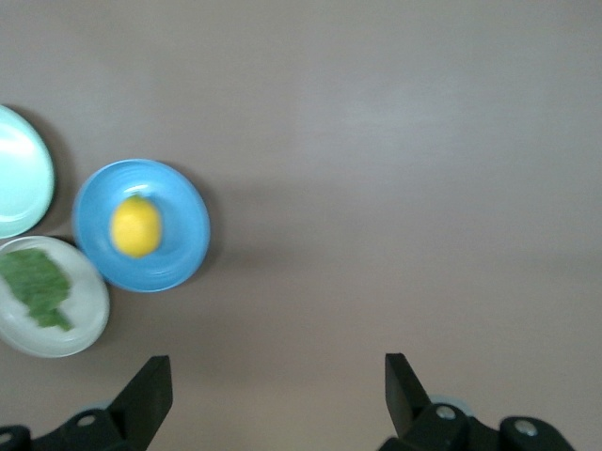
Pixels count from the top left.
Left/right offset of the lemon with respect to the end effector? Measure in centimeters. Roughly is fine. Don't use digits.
left by twenty-one centimetres
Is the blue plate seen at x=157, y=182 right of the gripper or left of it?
left
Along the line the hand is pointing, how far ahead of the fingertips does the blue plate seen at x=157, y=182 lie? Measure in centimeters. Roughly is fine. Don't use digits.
thirty-nine centimetres
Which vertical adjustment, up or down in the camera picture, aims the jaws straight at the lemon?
up
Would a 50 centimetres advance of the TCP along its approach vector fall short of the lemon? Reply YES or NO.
NO
